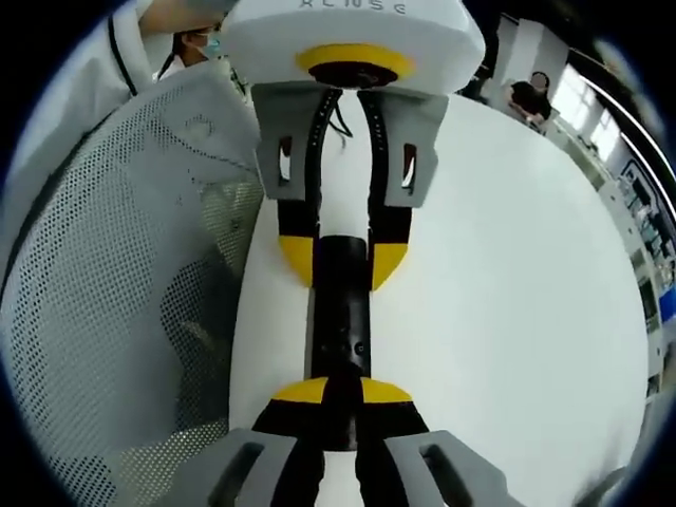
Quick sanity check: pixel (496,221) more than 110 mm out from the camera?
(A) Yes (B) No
(A)

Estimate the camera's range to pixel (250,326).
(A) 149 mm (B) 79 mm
(A)

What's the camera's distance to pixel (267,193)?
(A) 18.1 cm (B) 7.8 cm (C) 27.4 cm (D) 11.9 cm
(D)

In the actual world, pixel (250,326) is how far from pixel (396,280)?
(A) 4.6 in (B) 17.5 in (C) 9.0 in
(A)

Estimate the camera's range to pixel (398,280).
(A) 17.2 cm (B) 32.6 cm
(A)

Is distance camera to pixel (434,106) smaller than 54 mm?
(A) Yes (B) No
(B)

